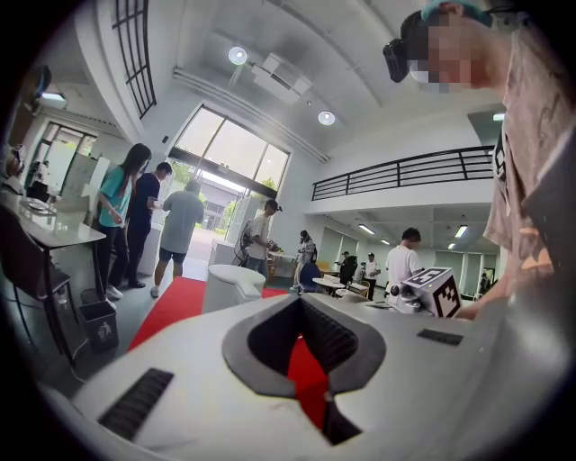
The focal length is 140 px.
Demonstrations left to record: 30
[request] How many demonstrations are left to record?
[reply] There are 30 demonstrations left to record.
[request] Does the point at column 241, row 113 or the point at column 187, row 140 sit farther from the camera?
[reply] point at column 241, row 113
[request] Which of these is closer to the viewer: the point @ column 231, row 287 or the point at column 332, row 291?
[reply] point @ column 231, row 287
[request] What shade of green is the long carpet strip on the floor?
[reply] It's red, not green.
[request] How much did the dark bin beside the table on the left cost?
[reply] The photo can't show what the bin cost.
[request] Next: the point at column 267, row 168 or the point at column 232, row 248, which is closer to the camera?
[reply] point at column 232, row 248
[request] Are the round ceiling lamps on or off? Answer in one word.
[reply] On
